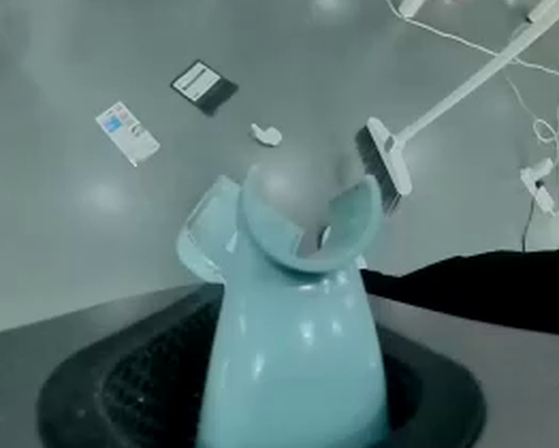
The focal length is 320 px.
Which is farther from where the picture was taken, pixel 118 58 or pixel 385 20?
pixel 385 20

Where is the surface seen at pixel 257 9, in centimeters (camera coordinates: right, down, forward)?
(-7.9, -81.2, 104.3)

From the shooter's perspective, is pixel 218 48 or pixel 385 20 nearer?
pixel 218 48

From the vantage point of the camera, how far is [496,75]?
1.201 m

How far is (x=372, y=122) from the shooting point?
3.275 feet

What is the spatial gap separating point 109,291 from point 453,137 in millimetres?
1212

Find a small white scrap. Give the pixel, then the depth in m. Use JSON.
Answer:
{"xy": [267, 137], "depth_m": 0.953}

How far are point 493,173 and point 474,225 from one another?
0.234 meters

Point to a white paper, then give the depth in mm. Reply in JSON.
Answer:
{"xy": [129, 133], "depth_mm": 874}

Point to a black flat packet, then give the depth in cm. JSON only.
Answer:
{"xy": [199, 88], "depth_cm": 94.2}

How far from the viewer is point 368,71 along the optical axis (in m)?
1.080

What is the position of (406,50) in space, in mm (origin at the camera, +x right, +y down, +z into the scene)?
(537, -683, 1141)

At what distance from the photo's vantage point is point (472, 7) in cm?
128.6

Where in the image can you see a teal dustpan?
(289, 333)

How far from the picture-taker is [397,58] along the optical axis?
3.681 ft

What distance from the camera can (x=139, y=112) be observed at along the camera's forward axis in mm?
891

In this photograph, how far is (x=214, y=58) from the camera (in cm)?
97.0

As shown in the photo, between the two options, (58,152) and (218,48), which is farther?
(218,48)

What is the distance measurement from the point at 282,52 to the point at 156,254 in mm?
794

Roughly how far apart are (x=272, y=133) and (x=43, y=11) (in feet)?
3.372

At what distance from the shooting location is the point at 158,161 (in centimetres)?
88.1
